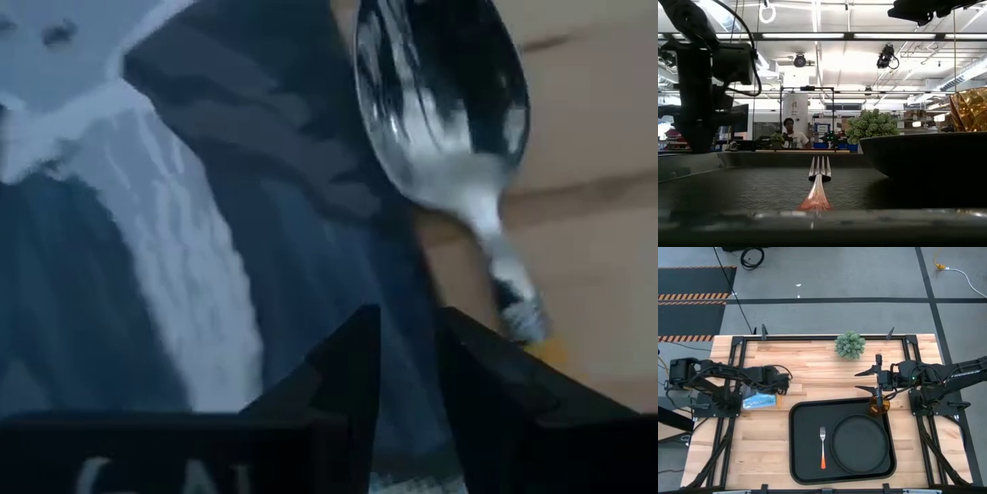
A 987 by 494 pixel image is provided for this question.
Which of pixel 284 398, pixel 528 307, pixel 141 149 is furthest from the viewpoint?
pixel 141 149

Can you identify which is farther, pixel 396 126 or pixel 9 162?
pixel 9 162

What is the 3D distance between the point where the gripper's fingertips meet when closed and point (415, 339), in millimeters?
9

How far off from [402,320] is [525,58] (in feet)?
0.251

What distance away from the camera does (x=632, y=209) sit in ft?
0.357

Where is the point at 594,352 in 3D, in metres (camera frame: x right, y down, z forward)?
(0.071, 0.028, 0.112)

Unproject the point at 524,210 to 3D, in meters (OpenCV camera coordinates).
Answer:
(0.052, -0.010, 0.114)

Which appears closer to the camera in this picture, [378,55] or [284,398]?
[284,398]

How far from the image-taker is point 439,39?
0.107 metres

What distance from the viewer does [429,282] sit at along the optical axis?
0.114m

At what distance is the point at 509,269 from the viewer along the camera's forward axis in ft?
0.348

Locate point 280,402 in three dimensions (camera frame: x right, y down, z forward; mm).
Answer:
(-7, 21, 61)

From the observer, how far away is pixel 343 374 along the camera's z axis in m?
0.069

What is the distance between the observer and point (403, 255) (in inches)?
4.56

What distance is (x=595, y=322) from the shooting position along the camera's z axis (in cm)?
11.2

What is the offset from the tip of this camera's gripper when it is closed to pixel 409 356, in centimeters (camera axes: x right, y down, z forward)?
(0.0, 0.9, 0.8)

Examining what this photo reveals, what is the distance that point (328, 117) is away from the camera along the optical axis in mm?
118

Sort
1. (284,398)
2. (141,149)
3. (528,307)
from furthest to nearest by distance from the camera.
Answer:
(141,149) → (528,307) → (284,398)

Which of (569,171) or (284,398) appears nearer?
(284,398)

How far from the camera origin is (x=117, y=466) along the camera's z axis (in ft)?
0.122

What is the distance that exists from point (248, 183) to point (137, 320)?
51 millimetres

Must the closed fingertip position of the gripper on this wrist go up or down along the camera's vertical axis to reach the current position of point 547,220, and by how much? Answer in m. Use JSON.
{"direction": "up", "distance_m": 0.027}

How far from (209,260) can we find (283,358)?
1.33 inches

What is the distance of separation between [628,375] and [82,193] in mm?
158

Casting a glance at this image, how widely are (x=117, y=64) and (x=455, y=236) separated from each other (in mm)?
103

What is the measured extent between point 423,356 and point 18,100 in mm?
132

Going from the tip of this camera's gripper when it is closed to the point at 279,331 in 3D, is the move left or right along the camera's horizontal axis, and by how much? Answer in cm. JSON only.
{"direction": "left", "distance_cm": 3.4}
